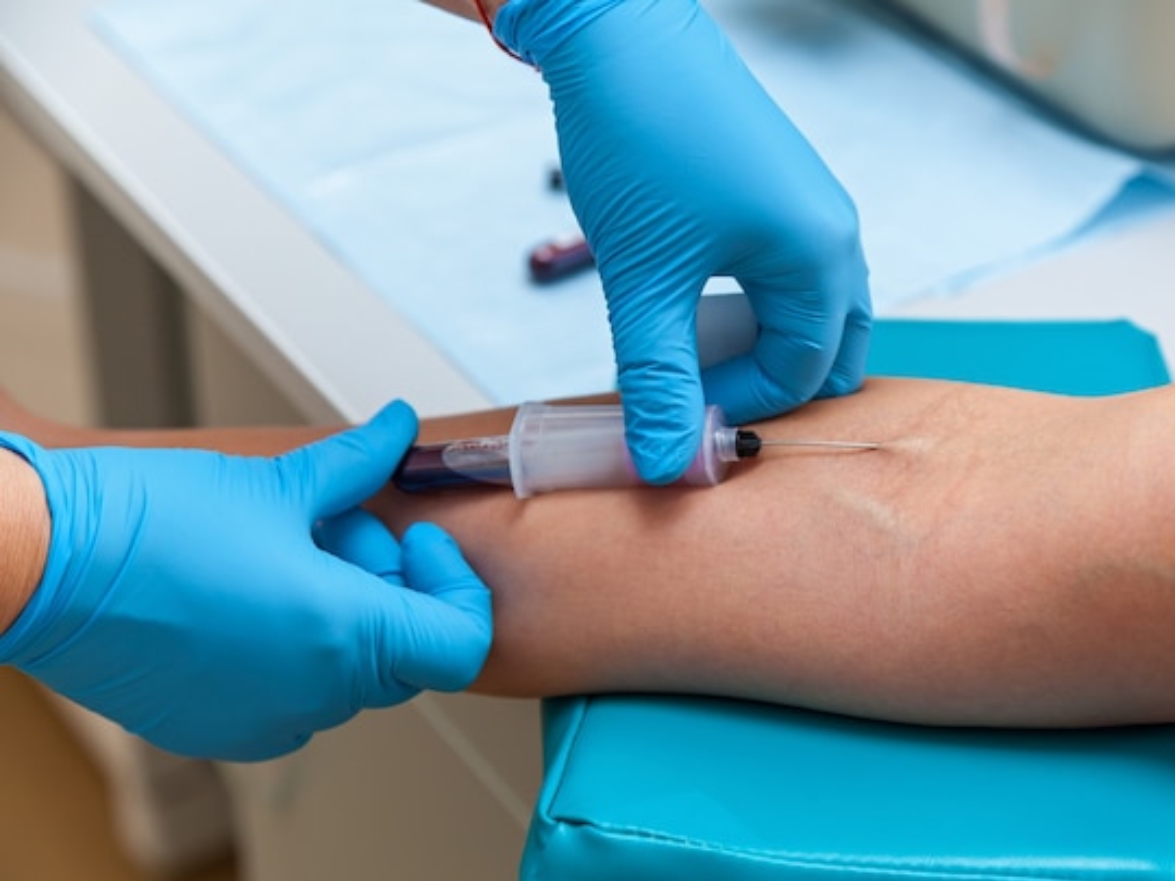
> I want to know how far the spot at pixel column 693, row 451 is from the camera. (in centimeters)
73.8
> Please tell me the depth of the needle as seen from the camera. (in centimeters)
75.2
> Which is farther from the spot the photo was taken from, the spot at pixel column 653, row 527 or the spot at pixel column 288, row 122?
spot at pixel column 288, row 122
